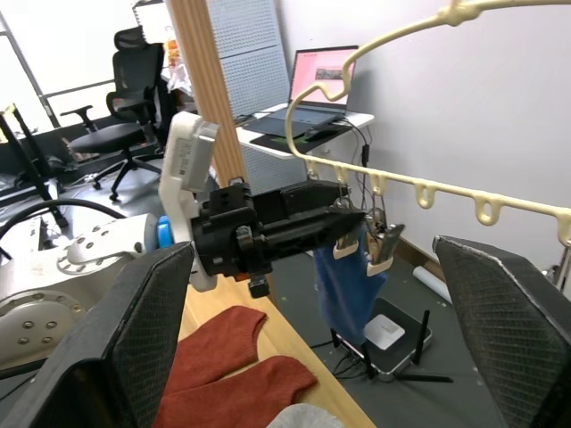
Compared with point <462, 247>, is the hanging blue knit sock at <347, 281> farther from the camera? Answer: Yep
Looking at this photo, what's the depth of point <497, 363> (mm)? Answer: Roughly 76 millimeters
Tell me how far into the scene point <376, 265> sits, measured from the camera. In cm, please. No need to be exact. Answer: Roughly 27 centimeters
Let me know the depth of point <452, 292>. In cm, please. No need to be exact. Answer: Roughly 10 centimeters
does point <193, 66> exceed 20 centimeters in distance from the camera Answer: Yep
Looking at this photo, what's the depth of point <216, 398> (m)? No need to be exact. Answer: Roughly 0.37 meters
